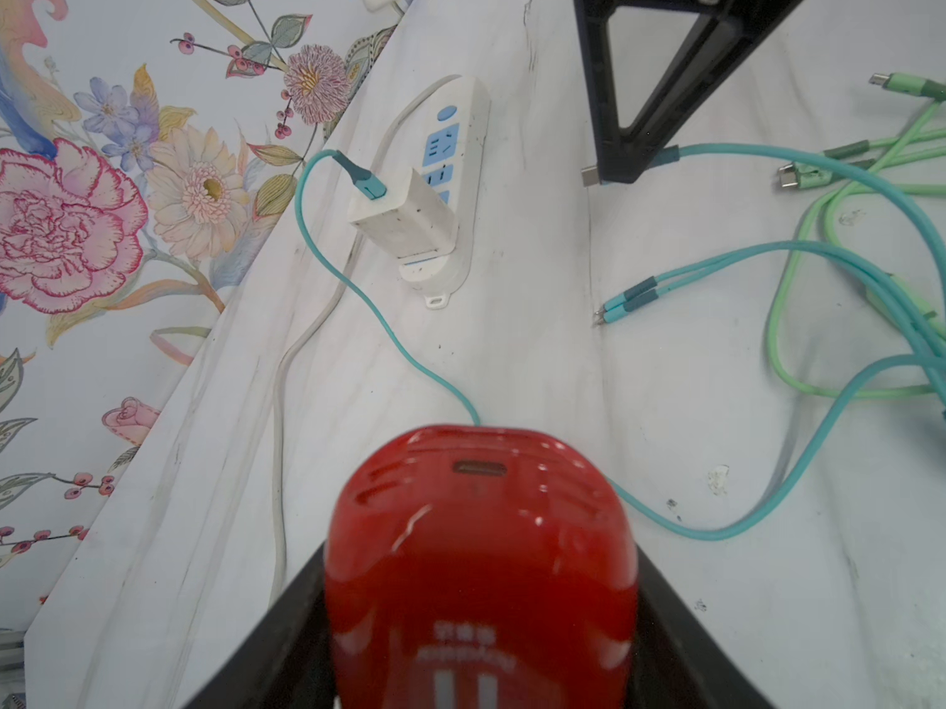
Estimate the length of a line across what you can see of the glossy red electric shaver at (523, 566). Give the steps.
Physical size ≈ 5.2 cm
Edge pixels: (325, 566), (637, 566)
Size in the image = 637 − 325 = 312 px
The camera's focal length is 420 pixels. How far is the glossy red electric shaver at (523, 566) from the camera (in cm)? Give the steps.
Depth = focal length × physical size / size in the image = 420 × 5.2 / 312 = 7.0 cm
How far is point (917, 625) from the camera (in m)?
0.153
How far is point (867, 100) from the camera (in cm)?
22.5
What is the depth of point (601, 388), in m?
0.242
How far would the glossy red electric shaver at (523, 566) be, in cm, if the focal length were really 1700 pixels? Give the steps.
Depth = focal length × physical size / size in the image = 1700 × 5.2 / 312 = 28.3 cm
